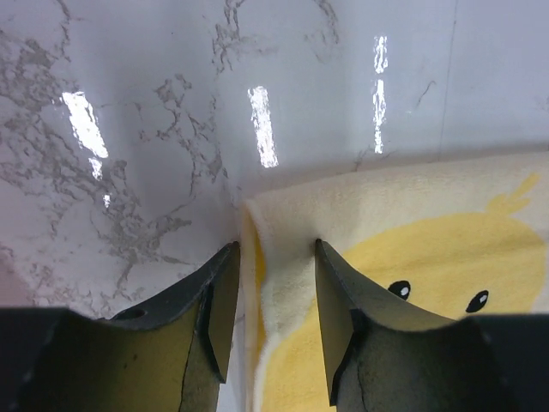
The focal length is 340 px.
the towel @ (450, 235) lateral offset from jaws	9.7 cm right.
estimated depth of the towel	18.7 cm.
